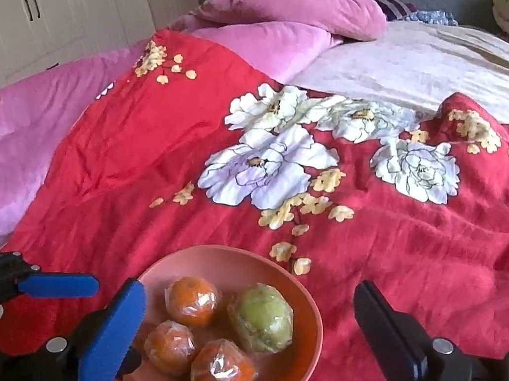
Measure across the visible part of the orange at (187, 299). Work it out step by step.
Real size ≈ 3.8 cm
Edge pixels: (165, 296), (218, 305)
Apparent size = √((218 − 165)² + (305 − 296)²) = 54 px
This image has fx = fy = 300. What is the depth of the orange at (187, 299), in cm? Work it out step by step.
Distance = focal length × real size ÷ apparent size = 300 × 3.8 ÷ 54 = 21.1 cm
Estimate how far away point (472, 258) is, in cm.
19.4
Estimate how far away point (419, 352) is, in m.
0.07
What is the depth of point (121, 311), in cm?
9.4
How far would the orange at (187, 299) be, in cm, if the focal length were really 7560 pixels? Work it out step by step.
Distance = focal length × real size ÷ apparent size = 7560 × 3.8 ÷ 54 = 532.0 cm
